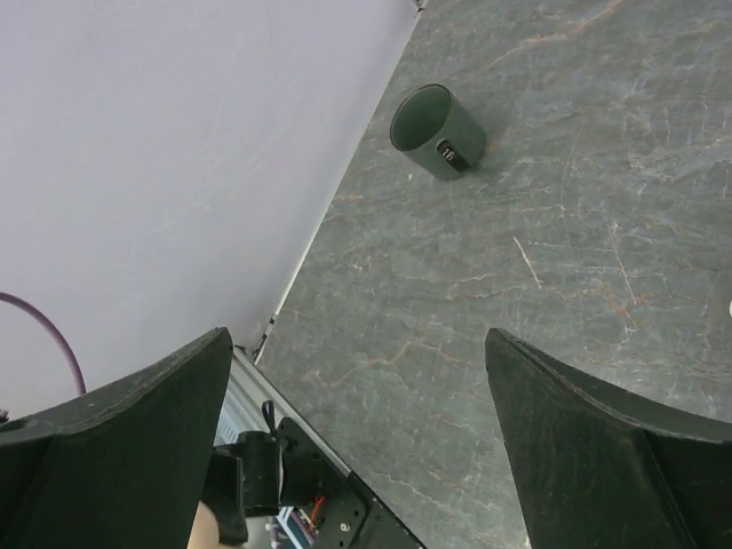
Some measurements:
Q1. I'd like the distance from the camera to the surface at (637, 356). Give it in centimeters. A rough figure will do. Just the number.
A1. 38

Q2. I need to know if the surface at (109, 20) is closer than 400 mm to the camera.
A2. no

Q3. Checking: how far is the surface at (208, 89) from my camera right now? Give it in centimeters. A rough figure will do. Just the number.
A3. 65

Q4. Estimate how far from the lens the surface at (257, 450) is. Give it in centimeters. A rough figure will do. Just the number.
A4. 49

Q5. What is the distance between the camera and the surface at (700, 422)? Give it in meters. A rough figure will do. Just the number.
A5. 0.07

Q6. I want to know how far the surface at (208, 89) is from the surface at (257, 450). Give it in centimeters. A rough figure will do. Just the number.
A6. 50

